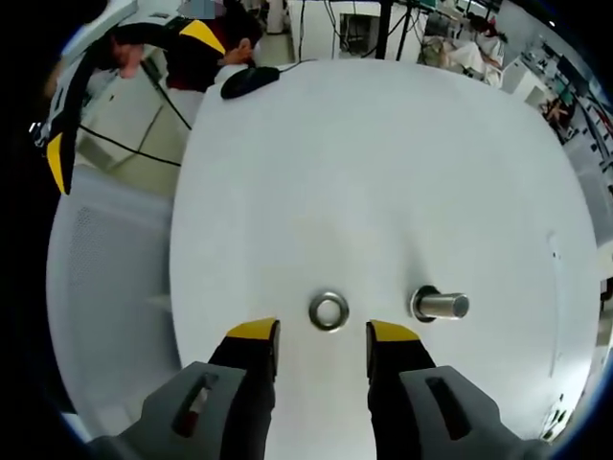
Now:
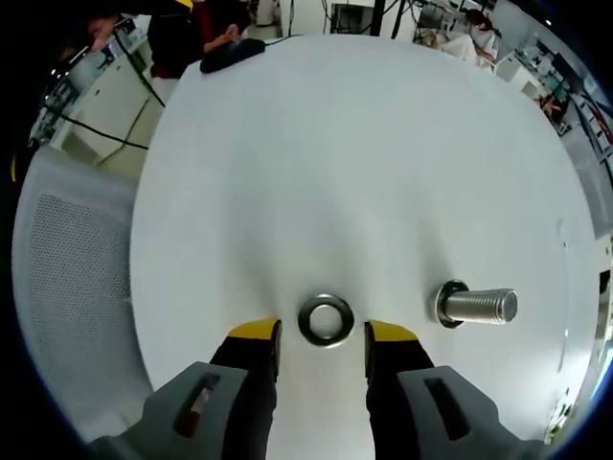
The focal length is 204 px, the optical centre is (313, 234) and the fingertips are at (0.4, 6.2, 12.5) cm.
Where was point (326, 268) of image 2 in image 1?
[326, 273]
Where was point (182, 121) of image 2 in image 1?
[208, 146]
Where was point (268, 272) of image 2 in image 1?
[282, 277]
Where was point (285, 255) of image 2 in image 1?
[296, 264]
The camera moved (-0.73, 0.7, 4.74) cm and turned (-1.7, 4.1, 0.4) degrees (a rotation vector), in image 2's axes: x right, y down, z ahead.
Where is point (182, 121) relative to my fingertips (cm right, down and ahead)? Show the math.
Same point in image 1: (208, 146)
Lens distortion: too large to triangulate
Depth by eye: about 17.8 cm
Right of the camera: about -15.8 cm
Down from the camera: about -13.6 cm
From the fingertips = (right, down, depth) - fingertips = (-15.8, -13.6, 17.8) - (0.4, 6.2, 12.5) = (-16.2, -19.8, 5.3) cm
If I closed now, would that point be between the fingertips? no
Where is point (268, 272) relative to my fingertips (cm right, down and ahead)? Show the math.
Same point in image 1: (282, 277)
Lens distortion: small
Corrected for the turn = (282, 277) rotated by (1.7, -4.1, -0.4) degrees = (267, 272)
Disparity in x = 267 - 268 = -1 px, too small to triangulate
Depth by eye: about 13.2 cm
Right of the camera = (x - centre x) * depth / focal length = (268 - 313) * 13.2 / 204 = -2.9 cm
Down from the camera = (y - centre y) * depth / focal length = (272 - 234) * 13.2 / 204 = 2.5 cm
From the fingertips = (right, down, depth) - fingertips = (-2.9, 2.5, 13.2) - (0.4, 6.2, 12.5) = (-3.3, -3.7, 0.7) cm
If I closed now, would that point be between the fingertips? no
